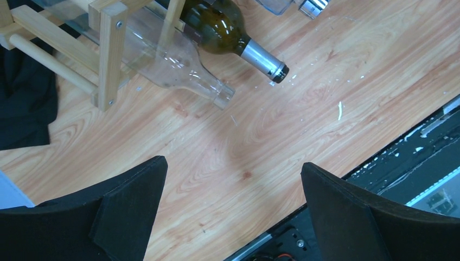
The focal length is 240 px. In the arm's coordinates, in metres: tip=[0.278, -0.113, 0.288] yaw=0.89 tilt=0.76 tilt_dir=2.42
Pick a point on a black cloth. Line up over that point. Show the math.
Black cloth: at (27, 79)
Where the gripper would land: (228, 125)
Gap right in the picture ≈ -0.317 m
Gap up in the picture ≈ 0.072 m
Picture right, in the arm's axes = (cos(yaw), sin(yaw)) = (cos(0.89), sin(0.89)) = (0.629, 0.777)
Picture up, in the arm's axes = (-sin(yaw), cos(yaw)) = (-0.777, 0.629)
Move = gap right × picture right + gap up × picture up = -0.317 × (0.629, 0.777) + 0.072 × (-0.777, 0.629) = (-0.255, -0.201) m
New position = tip + move = (0.278, -0.113) + (-0.255, -0.201) = (0.023, -0.314) m
Distance to move = √((-0.255)² + (-0.201)²) = 0.325 m
Lined up before moving (within 0.02 m)? 0.325 ≥ 0.02, so no
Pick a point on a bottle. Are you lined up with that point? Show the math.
Bottle: at (213, 16)
Where the gripper would land: (228, 125)
Gap right in the picture ≈ -0.023 m
Gap up in the picture ≈ 0.146 m
Picture right, in the arm's axes = (cos(yaw), sin(yaw)) = (cos(0.89), sin(0.89)) = (0.629, 0.777)
Picture up, in the arm's axes = (-sin(yaw), cos(yaw)) = (-0.777, 0.629)
Move = gap right × picture right + gap up × picture up = -0.023 × (0.629, 0.777) + 0.146 × (-0.777, 0.629) = (-0.128, 0.074) m
New position = tip + move = (0.278, -0.113) + (-0.128, 0.074) = (0.150, -0.039) m
Distance to move = √((-0.128)² + 0.074²) = 0.148 m
Lined up (within 0.02 m)? 0.148 ≥ 0.02, so no
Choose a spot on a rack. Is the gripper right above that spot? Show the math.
Rack: at (26, 24)
Where the gripper would land: (228, 125)
Gap right in the picture ≈ -0.210 m
Gap up in the picture ≈ 0.113 m
Picture right, in the arm's axes = (cos(yaw), sin(yaw)) = (cos(0.89), sin(0.89)) = (0.629, 0.777)
Picture up, in the arm's axes = (-sin(yaw), cos(yaw)) = (-0.777, 0.629)
Move = gap right × picture right + gap up × picture up = -0.210 × (0.629, 0.777) + 0.113 × (-0.777, 0.629) = (-0.220, -0.092) m
New position = tip + move = (0.278, -0.113) + (-0.220, -0.092) = (0.058, -0.205) m
Distance to move = √((-0.220)² + (-0.092)²) = 0.238 m
Lined up (within 0.02 m)? 0.238 ≥ 0.02, so no
